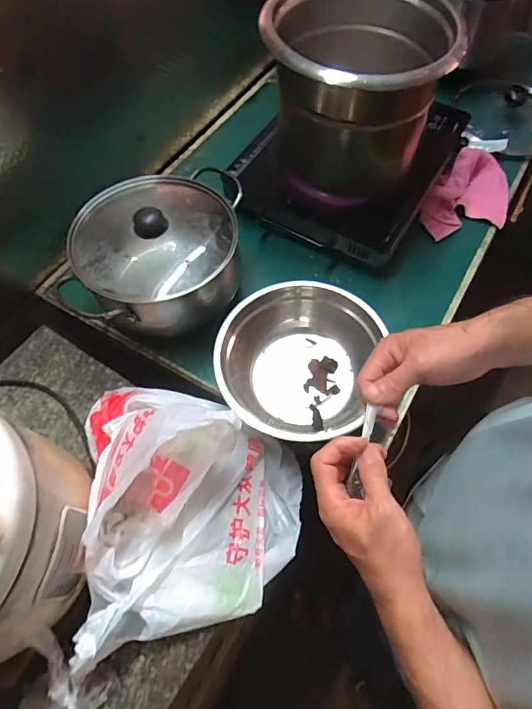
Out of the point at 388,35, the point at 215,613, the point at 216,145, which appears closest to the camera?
the point at 215,613

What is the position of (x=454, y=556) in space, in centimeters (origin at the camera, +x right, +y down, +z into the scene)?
(14.6, 15.6, 33.4)

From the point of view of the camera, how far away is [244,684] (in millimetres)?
1125

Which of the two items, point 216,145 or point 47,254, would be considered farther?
point 216,145

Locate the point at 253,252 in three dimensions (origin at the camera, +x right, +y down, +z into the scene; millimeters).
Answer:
(-20, -176, 775)

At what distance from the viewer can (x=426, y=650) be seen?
31.8cm

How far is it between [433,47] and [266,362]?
581mm

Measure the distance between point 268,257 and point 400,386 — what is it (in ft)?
1.466

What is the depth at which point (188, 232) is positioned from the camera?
2.022 feet

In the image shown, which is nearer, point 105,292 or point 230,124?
point 105,292

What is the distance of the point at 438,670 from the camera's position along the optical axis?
1.021 feet

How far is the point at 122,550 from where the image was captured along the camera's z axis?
527 millimetres

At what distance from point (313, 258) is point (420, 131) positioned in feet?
0.891

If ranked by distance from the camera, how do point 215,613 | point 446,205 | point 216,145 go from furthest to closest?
point 216,145, point 446,205, point 215,613

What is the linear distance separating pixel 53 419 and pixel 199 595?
1.055 ft

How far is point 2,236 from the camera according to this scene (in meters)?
0.722

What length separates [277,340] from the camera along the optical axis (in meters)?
0.673

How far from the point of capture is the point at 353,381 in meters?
0.649

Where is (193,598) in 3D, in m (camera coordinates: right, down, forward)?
(-0.081, 0.276, 0.511)

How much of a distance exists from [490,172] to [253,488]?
750 millimetres

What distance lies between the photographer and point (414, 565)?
0.343 meters

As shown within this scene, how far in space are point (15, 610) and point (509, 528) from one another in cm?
41.8
